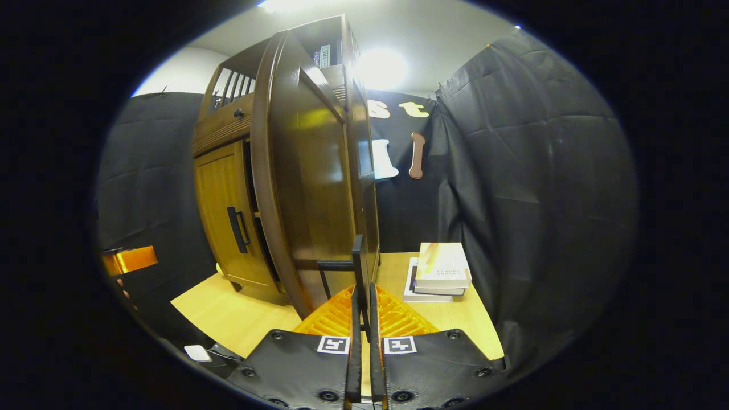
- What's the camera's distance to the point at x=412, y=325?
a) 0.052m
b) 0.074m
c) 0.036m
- b) 0.074m
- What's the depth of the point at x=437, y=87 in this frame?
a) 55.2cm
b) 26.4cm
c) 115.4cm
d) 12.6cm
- c) 115.4cm
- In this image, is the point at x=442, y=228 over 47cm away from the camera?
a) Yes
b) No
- a) Yes
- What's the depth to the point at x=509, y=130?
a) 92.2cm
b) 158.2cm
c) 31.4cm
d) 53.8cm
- d) 53.8cm
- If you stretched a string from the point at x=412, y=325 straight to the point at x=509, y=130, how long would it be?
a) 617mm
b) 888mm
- b) 888mm
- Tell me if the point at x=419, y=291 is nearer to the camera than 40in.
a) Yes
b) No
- a) Yes
